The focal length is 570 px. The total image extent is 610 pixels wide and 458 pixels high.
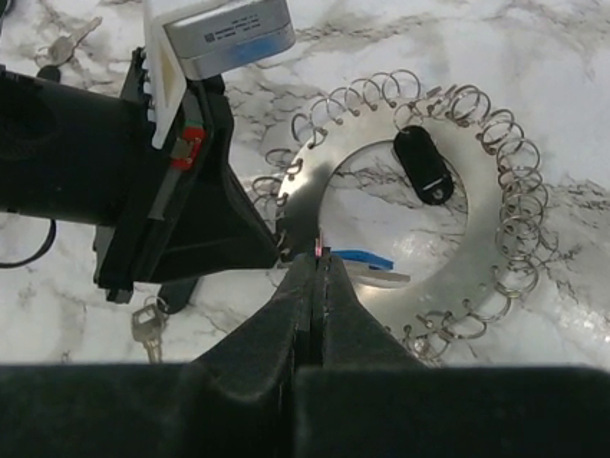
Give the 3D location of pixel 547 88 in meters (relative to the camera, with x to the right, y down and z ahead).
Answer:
(0.136, -0.079, 0.302)

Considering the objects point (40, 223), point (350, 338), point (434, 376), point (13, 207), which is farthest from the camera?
point (40, 223)

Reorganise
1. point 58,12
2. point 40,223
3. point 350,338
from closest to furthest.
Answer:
point 350,338, point 40,223, point 58,12

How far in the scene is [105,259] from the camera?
0.802ft

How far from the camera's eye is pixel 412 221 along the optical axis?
1.039 ft

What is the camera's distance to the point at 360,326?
0.097 metres

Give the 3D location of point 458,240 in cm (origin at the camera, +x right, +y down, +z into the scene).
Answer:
(8.4, 0.6, 30.5)

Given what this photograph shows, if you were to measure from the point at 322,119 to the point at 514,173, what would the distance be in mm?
122

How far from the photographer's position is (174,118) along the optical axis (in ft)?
0.701

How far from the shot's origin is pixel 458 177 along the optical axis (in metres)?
0.311

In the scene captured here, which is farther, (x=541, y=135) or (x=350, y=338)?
(x=541, y=135)

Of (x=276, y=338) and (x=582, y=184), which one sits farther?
(x=582, y=184)

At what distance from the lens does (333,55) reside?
0.358m

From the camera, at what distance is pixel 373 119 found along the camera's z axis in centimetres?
33.7

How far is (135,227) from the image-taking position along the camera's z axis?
0.237m

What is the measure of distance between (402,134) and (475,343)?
123 mm

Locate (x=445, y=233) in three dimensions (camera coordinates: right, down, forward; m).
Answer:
(0.078, 0.002, 0.308)

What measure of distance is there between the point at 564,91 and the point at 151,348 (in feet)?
0.951

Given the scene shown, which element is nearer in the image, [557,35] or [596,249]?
[596,249]

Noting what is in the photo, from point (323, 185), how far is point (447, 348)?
0.385 ft

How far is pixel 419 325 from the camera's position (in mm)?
300

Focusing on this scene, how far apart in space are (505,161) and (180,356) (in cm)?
22.6

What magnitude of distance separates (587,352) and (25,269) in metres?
0.371
